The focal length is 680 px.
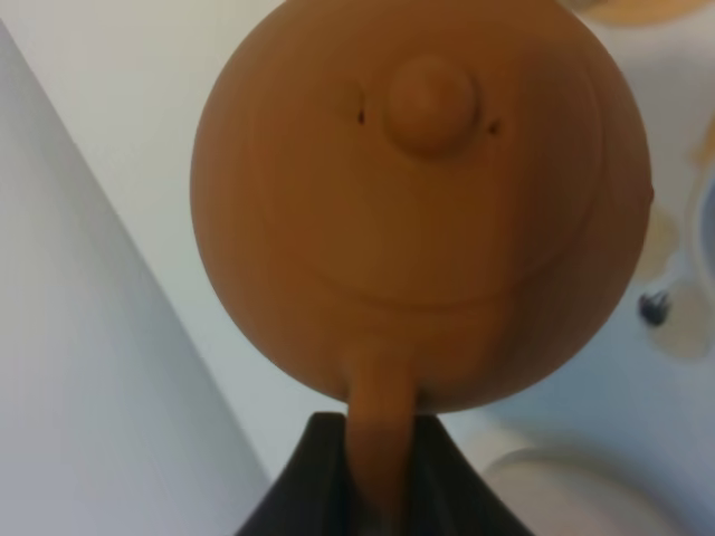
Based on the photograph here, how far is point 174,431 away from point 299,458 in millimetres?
368

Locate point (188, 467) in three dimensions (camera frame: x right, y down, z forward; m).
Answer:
(-0.113, 0.126, 0.438)

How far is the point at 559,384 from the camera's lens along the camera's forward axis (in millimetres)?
244

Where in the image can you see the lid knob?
(435, 103)

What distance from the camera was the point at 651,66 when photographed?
0.187m

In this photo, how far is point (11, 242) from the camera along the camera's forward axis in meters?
0.446

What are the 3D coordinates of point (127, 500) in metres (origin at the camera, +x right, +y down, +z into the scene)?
(-0.147, 0.143, 0.428)

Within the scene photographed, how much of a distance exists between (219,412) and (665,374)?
0.296 meters

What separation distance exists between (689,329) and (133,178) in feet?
1.048

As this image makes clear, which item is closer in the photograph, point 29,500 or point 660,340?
point 660,340

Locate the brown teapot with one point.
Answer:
(419, 201)

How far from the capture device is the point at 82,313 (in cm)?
44.9

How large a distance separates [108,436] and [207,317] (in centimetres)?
10.8

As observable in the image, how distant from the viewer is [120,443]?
435mm

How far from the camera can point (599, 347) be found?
0.228m

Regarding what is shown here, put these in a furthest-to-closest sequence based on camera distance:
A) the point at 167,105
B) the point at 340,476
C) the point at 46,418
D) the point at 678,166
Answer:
the point at 46,418 → the point at 167,105 → the point at 678,166 → the point at 340,476

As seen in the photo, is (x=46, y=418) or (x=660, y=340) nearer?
(x=660, y=340)

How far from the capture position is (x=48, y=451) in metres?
0.417

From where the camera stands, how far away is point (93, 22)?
376 millimetres
